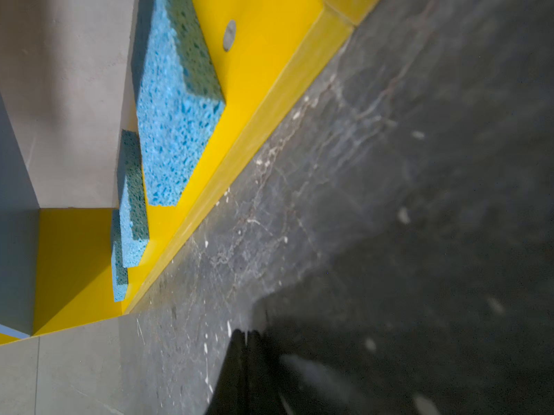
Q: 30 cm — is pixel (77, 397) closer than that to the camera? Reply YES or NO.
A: NO
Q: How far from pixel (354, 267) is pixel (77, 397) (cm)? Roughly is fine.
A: About 82 cm apart.
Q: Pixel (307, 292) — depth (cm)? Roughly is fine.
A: Roughly 8 cm from the viewpoint.
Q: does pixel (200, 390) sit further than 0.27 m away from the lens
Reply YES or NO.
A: NO
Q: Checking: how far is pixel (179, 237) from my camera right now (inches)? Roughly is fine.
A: 6 in from the camera.
